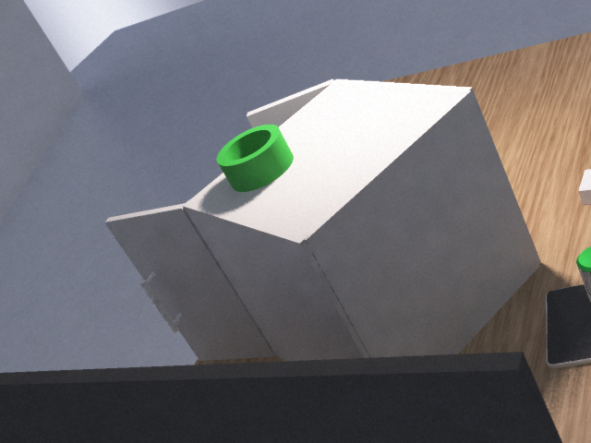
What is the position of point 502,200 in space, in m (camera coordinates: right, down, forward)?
(0.308, -0.031, 1.305)

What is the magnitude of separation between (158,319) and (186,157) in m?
1.341

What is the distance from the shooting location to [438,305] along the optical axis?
1262 mm

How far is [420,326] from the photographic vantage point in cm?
124.7

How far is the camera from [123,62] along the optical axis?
643.0 cm

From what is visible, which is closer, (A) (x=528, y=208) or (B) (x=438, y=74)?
(A) (x=528, y=208)

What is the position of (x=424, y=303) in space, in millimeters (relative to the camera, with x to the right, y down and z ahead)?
(183, 116, 1244)

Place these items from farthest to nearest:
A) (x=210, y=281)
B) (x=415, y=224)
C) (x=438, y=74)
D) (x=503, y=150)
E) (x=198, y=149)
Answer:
(x=198, y=149), (x=438, y=74), (x=503, y=150), (x=210, y=281), (x=415, y=224)

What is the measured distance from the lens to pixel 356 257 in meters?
1.156

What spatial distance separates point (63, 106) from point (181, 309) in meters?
4.738

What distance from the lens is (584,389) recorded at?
3.759 feet

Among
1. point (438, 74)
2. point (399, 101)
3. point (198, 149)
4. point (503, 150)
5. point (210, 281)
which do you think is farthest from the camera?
point (198, 149)

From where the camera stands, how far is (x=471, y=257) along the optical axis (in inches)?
50.61

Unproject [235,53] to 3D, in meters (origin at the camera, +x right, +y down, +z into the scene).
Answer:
(-0.372, -1.032, 5.402)

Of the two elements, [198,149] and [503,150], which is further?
[198,149]

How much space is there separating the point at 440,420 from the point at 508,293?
0.613 metres

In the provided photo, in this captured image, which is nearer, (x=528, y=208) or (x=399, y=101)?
(x=399, y=101)

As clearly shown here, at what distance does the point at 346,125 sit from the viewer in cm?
131.5

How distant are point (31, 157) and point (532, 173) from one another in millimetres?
4287

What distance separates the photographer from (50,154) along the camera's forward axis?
213.89 inches

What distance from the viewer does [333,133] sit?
4.313 feet

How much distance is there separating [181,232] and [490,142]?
0.492 meters

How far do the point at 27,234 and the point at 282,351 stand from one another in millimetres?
3352
